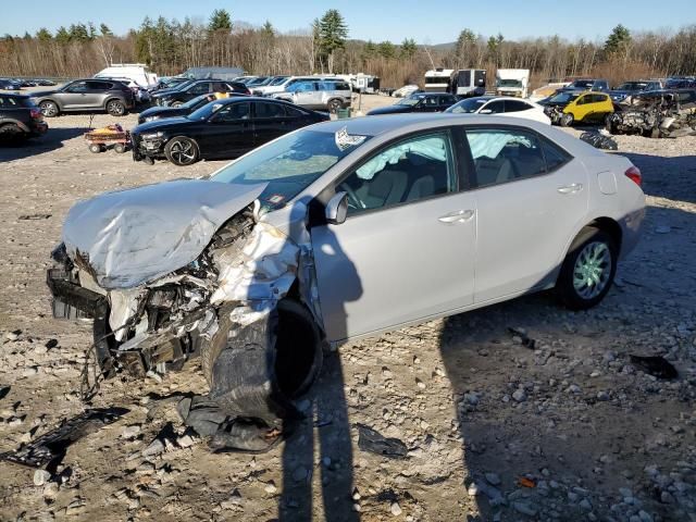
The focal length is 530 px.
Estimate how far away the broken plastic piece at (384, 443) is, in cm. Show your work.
Edges: (357, 435), (407, 452)
True size ≈ 29.8 cm
Size in the image = √((407 − 357)² + (452 − 435)²) = 53 px
Depth = focal length × true size / size in the image = 530 × 29.8 / 53 = 298.0 cm
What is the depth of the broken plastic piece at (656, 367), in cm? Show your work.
Edges: (629, 355), (678, 376)
True size ≈ 37.5 cm
Size in the image = √((678 − 629)² + (376 − 355)²) = 53 px
Depth = focal length × true size / size in the image = 530 × 37.5 / 53 = 375.0 cm
